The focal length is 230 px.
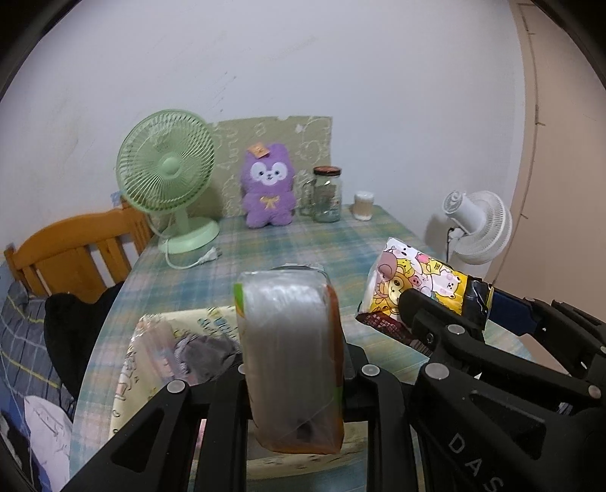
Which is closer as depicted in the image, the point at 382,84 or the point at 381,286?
the point at 381,286

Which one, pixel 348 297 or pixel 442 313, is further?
pixel 348 297

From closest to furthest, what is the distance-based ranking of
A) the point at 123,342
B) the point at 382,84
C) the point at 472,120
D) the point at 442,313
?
the point at 442,313, the point at 123,342, the point at 382,84, the point at 472,120

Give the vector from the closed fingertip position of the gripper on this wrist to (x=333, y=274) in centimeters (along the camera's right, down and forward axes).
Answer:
(5.3, -1.8, 30.0)

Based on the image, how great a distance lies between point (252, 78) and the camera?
0.46 meters

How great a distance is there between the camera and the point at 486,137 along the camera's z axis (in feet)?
2.21

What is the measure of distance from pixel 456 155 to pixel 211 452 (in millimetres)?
1025

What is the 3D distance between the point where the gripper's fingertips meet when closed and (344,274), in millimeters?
306

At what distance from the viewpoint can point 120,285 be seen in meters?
0.64

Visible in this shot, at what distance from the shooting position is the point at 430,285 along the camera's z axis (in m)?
0.11

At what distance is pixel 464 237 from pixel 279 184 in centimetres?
67.2

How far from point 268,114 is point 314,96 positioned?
138mm

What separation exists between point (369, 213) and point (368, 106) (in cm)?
33.5

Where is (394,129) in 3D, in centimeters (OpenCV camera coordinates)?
(28.3, -43.4, 61.6)

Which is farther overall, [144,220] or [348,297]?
[144,220]

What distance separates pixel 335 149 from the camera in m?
0.62

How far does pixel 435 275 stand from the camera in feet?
0.38

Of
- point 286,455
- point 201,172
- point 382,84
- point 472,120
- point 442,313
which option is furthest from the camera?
point 472,120

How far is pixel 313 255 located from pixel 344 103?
46.0cm

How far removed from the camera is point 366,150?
2.111 feet

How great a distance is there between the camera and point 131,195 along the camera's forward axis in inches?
13.65

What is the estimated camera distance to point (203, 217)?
2.108ft

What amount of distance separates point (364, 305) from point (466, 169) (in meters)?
0.99

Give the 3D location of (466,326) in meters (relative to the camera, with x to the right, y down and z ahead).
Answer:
(0.062, 0.024, 0.072)

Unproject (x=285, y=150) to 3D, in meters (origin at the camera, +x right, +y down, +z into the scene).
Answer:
(-0.055, -0.311, 0.575)

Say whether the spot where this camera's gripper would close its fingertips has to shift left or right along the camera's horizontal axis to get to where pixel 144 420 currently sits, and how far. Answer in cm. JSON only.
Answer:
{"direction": "left", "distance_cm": 4.6}

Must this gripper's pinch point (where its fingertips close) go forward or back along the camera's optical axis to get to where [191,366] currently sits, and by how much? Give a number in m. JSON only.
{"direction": "forward", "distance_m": 0.059}
